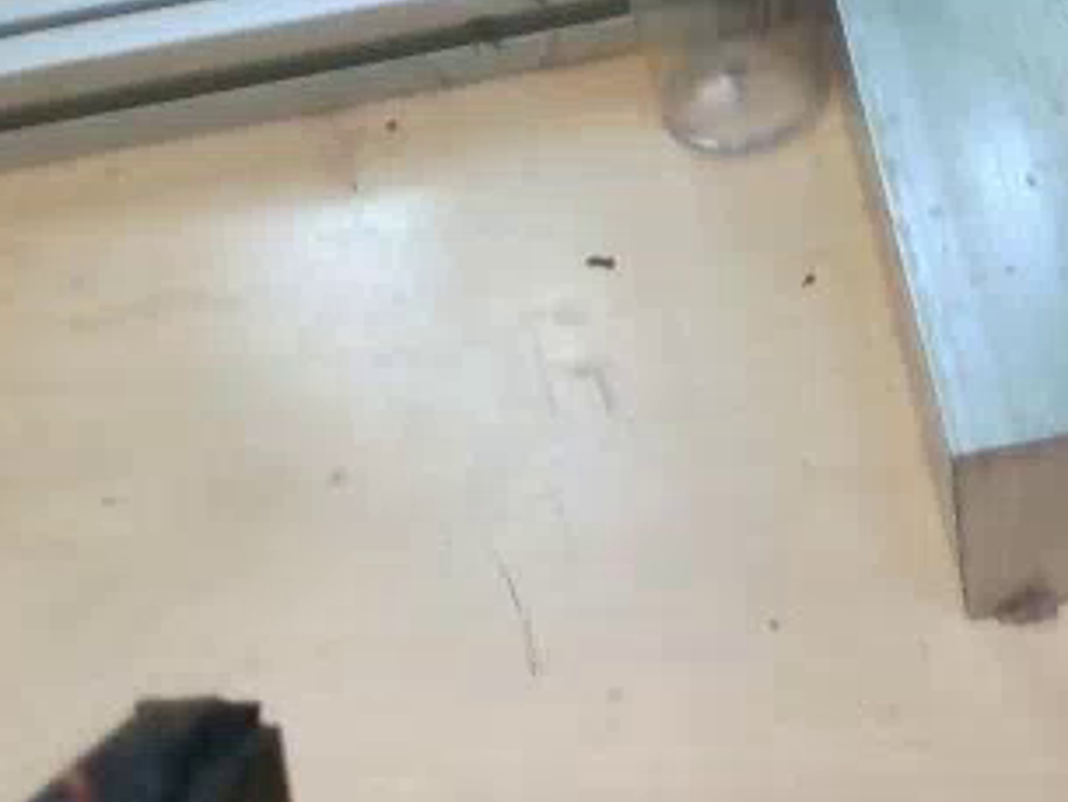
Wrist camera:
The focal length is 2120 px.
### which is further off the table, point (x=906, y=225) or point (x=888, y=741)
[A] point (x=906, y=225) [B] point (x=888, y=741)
[A]

